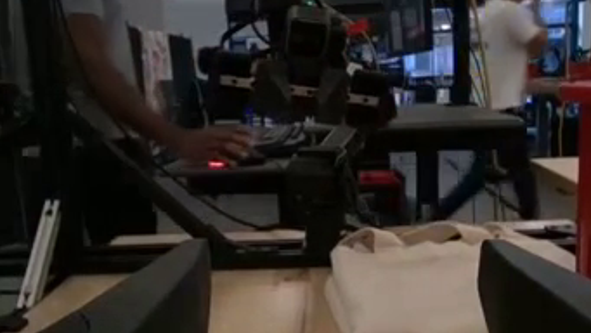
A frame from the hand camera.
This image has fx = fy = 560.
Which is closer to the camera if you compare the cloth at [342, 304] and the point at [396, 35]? The cloth at [342, 304]
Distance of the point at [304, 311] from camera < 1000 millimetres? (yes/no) Yes
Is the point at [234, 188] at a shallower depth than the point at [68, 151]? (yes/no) No
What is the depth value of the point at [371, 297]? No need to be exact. 567 millimetres
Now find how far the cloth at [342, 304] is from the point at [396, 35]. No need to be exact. 924 millimetres
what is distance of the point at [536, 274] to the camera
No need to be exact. 88 millimetres
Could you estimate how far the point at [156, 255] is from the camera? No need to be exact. 792 millimetres
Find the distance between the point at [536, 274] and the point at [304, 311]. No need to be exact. 565 millimetres
